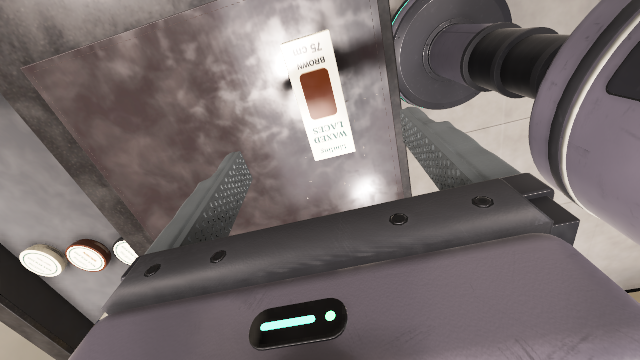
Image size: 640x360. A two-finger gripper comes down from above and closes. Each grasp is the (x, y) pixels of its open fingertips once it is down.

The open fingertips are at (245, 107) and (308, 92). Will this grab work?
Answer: No

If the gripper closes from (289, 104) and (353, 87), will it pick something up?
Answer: Yes

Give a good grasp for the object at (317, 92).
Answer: [[291, 105], [351, 89]]

